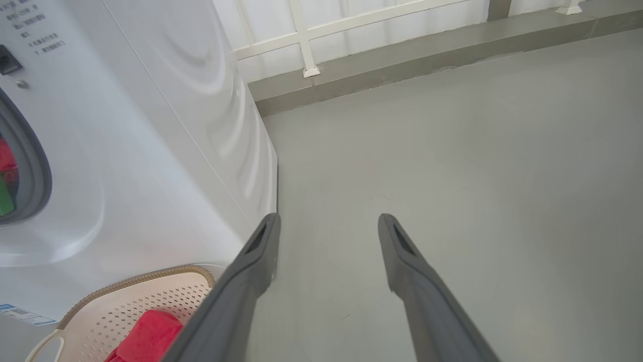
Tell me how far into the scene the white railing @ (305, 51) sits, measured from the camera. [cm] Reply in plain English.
The camera is separated from the white railing @ (305, 51) by 102.8 centimeters.

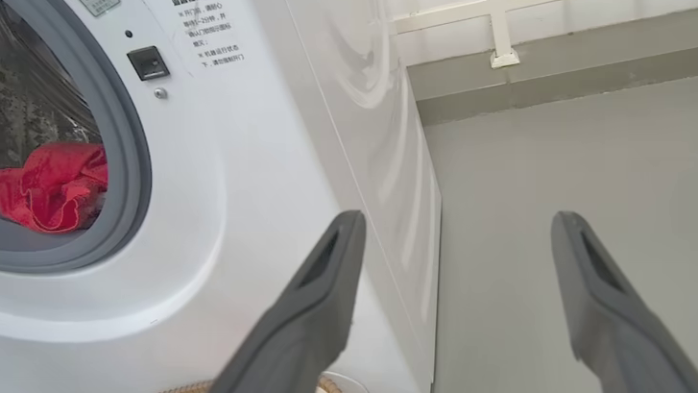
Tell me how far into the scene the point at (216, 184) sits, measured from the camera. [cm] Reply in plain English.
The camera is separated from the point at (216, 184) by 39.3 centimeters.

